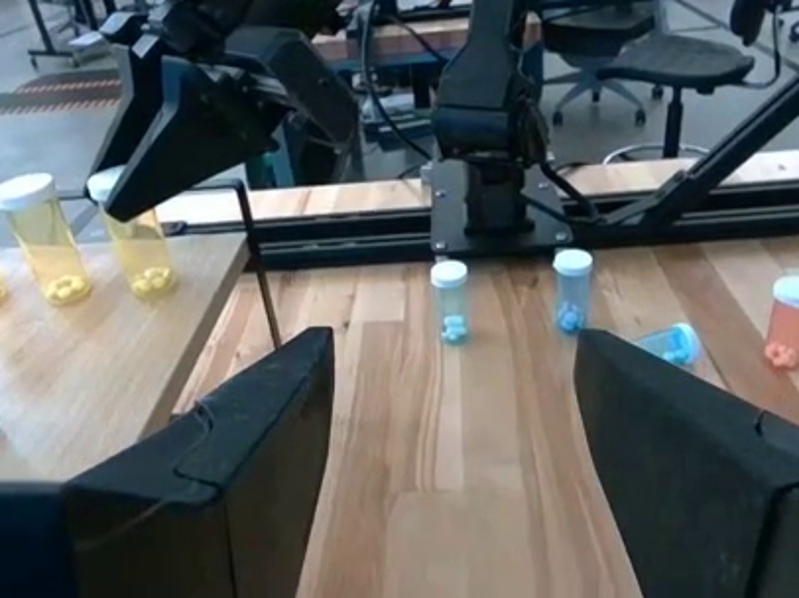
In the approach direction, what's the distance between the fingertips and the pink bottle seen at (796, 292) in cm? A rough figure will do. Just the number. 27
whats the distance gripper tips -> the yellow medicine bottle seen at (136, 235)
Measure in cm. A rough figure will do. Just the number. 24
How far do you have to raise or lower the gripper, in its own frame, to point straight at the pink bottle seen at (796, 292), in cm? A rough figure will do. down by 11
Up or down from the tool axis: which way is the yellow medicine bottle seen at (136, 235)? down
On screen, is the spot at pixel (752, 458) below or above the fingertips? below
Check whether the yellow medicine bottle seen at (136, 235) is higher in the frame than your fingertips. yes
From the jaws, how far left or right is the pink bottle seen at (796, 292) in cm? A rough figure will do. right by 23
